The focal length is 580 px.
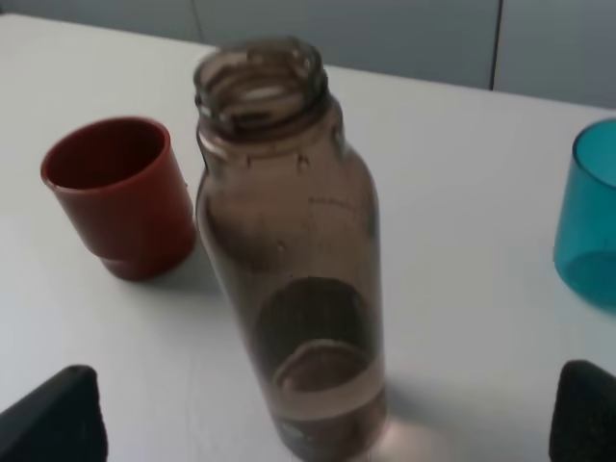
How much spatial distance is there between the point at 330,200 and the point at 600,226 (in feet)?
0.668

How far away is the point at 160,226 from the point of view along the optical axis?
380mm

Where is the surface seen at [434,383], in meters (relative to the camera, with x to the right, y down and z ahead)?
(0.072, 0.083, 0.325)

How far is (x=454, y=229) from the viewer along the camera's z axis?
0.407m

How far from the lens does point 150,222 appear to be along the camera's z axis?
1.221 feet

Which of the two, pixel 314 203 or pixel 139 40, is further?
pixel 139 40

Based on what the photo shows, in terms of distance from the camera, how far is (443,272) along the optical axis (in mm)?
380

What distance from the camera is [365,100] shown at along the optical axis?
0.532m

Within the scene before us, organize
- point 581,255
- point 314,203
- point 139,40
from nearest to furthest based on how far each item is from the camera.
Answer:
1. point 314,203
2. point 581,255
3. point 139,40

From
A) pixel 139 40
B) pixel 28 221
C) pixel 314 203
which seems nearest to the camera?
pixel 314 203

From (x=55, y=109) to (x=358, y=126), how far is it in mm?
308

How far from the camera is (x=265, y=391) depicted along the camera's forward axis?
0.879 ft

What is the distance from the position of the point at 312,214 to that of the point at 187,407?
197 mm

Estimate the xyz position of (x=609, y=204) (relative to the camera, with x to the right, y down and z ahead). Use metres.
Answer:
(0.158, -0.016, 0.306)

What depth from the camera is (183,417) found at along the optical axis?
0.329m

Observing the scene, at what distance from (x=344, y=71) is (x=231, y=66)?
16.45 inches

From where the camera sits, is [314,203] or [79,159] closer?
[314,203]

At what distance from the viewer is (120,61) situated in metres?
0.639

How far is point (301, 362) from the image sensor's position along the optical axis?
0.232 metres

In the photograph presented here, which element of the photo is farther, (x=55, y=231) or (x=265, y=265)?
(x=55, y=231)

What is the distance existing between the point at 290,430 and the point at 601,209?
7.84 inches

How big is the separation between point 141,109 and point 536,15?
40.3cm

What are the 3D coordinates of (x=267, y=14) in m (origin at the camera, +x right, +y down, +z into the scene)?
(-0.051, -0.287, 0.762)
